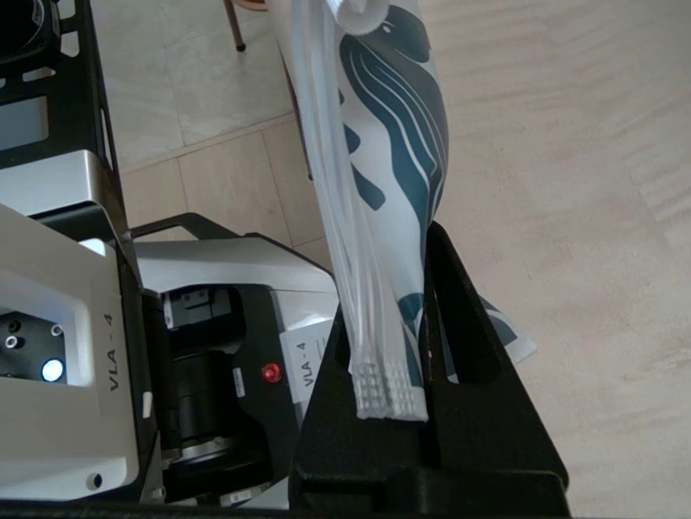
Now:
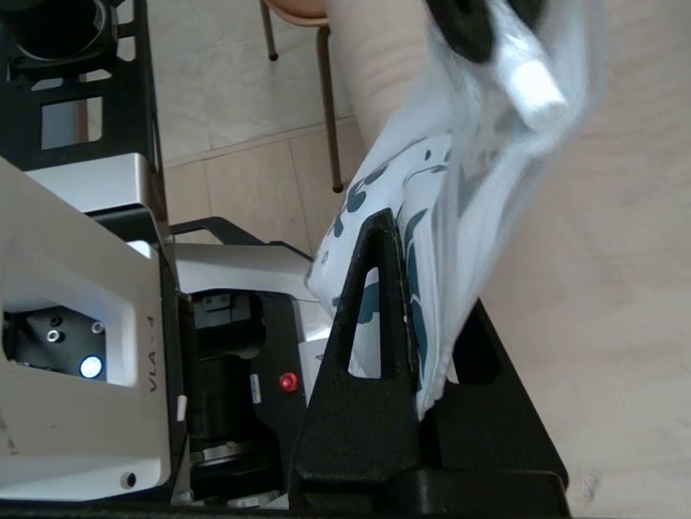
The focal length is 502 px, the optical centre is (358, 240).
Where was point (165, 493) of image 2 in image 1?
[134, 492]
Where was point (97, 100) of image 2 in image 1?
[43, 99]
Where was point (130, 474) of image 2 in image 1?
[96, 475]
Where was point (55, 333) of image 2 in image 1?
[13, 339]
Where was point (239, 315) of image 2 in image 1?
[219, 310]
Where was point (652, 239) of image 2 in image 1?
[589, 194]
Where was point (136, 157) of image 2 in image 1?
[85, 153]
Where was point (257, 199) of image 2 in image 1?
[233, 192]
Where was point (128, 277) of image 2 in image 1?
[81, 276]
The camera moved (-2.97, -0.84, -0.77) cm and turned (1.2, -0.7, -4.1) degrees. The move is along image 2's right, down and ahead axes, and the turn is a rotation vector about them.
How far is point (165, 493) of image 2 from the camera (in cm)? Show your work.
Match in image 1: (134, 492)
Lens distortion: small
Without the rotation = (134, 492) rotated by (-1.2, 0.7, 4.1) degrees = (121, 487)
Shift in x = 121 - 165 = -44 px
Pixels from centre = 121 - 358 = -237 px
Depth = (focal length * move right - pixels from centre * move ahead) / shift = (502 * (-2.97) - (-237) * (-0.77)) / (-44) = (-1490.94 - 182.49) / (-44) = -1673.43 / (-44) = 38.0 cm
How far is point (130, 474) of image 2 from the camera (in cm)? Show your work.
Match in image 1: (96, 475)
Lens distortion: small
Without the rotation = (96, 475) rotated by (-1.2, 0.7, 4.1) degrees = (85, 467)
Shift in x = 85 - 130 = -45 px
Pixels from centre = 85 - 358 = -273 px
Depth = (focal length * move right - pixels from centre * move ahead) / shift = (502 * (-2.97) - (-273) * (-0.77)) / (-45) = (-1490.94 - 210.21) / (-45) = -1701.15 / (-45) = 37.8 cm
